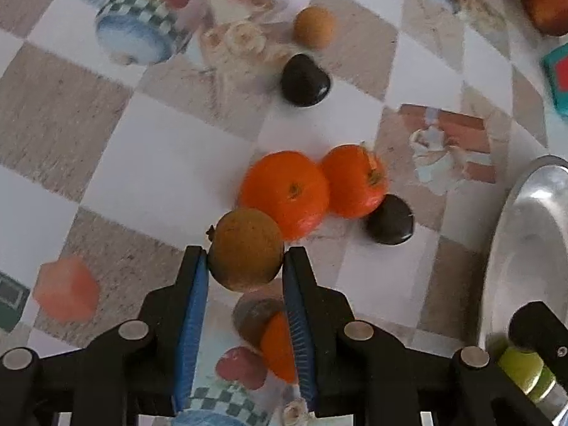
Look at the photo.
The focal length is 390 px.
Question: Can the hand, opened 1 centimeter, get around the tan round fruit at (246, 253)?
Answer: Nope.

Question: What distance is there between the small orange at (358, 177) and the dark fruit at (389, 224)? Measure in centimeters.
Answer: That's roughly 3.8 centimeters.

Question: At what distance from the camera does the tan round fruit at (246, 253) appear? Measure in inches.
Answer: 4.3 inches, roughly.

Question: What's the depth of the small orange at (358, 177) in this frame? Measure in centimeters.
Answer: About 17.7 centimeters from the camera.

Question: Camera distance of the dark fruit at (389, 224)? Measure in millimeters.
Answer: That's 192 millimeters.

